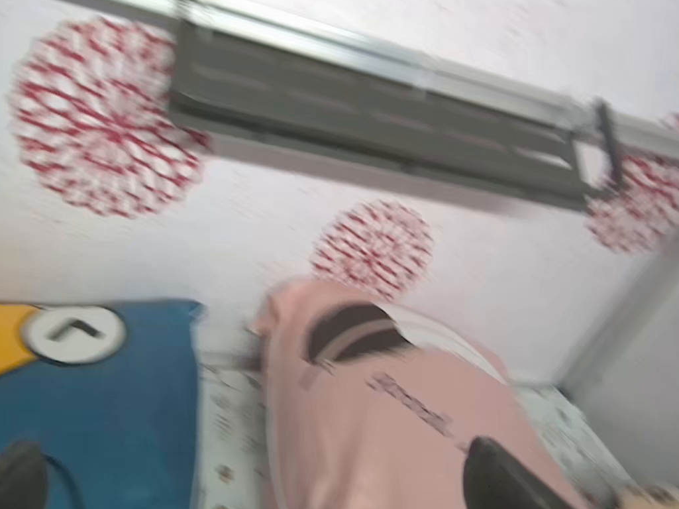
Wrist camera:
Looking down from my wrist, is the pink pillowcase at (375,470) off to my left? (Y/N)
N

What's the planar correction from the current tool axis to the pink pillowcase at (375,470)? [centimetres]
right by 8.2 cm, down by 26.7 cm

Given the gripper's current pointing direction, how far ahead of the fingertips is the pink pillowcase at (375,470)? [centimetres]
approximately 18.1 cm

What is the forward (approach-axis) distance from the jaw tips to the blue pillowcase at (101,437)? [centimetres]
approximately 18.1 cm

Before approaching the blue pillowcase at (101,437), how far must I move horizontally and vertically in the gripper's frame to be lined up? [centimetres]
left by 14.4 cm, down by 22.8 cm

